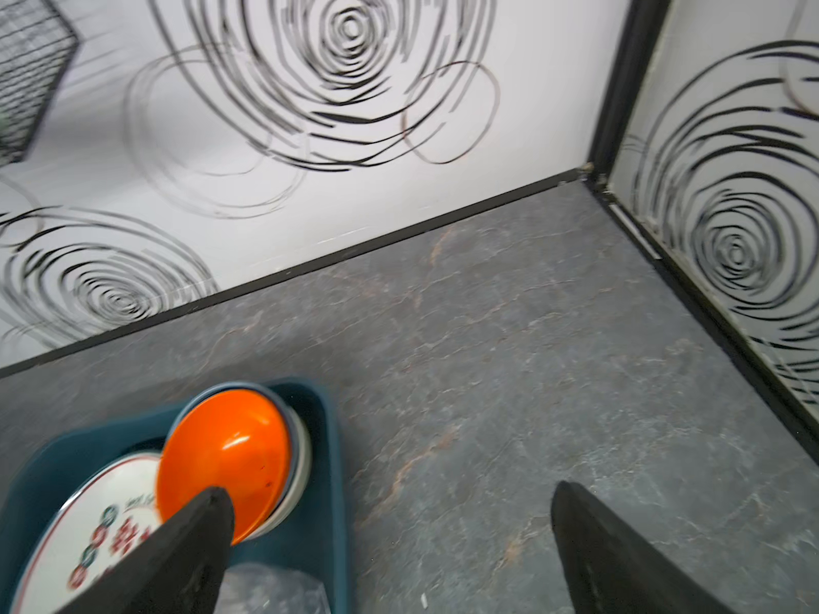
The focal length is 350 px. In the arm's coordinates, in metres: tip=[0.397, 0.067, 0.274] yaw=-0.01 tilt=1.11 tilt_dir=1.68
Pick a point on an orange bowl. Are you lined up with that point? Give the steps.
Orange bowl: at (224, 452)
Spot straight below the gripper: (458, 548)
Offset right in the image ≈ -0.192 m
Offset up in the image ≈ 0.067 m
Image right, in the arm's axes = (cos(yaw), sin(yaw)) = (cos(-0.01), sin(-0.01)) = (1.000, -0.010)
Image up, in the arm's axes = (-sin(yaw), cos(yaw)) = (0.010, 1.000)
Move = offset right × image right + offset up × image up = -0.192 × (1.000, -0.010) + 0.067 × (0.010, 1.000) = (-0.191, 0.069) m
New position = tip + move = (0.397, 0.067) + (-0.191, 0.069) = (0.206, 0.136) m
Distance to move = √((-0.191)² + 0.069²) = 0.203 m
Lined up (within 0.02 m)? 0.203 ≥ 0.02, so no
